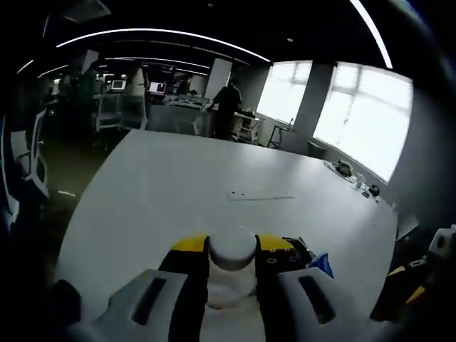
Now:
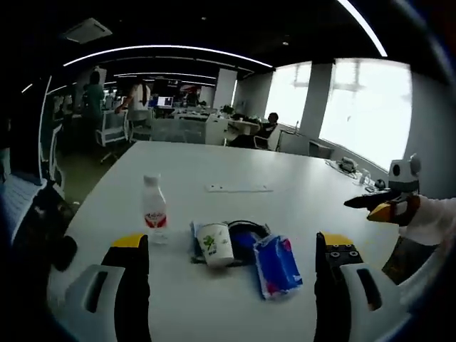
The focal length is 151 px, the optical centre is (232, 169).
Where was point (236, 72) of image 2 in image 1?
[232, 63]
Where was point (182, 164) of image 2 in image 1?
[190, 161]
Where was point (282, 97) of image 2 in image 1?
[278, 93]
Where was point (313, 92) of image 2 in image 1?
[310, 91]
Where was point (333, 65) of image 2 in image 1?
[335, 67]
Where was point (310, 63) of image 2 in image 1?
[310, 62]
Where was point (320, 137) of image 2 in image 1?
[314, 136]
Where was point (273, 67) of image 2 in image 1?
[271, 61]
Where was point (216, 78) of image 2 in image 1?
[210, 67]
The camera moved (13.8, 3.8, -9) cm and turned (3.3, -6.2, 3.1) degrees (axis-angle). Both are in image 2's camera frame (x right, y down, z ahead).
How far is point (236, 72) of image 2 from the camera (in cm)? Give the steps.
Match in image 1: (232, 63)
Lens distortion: too large to triangulate
Depth: about 512.6 cm
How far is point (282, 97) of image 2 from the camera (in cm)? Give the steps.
Match in image 1: (278, 93)
Lens distortion: too large to triangulate
Depth: about 368.7 cm
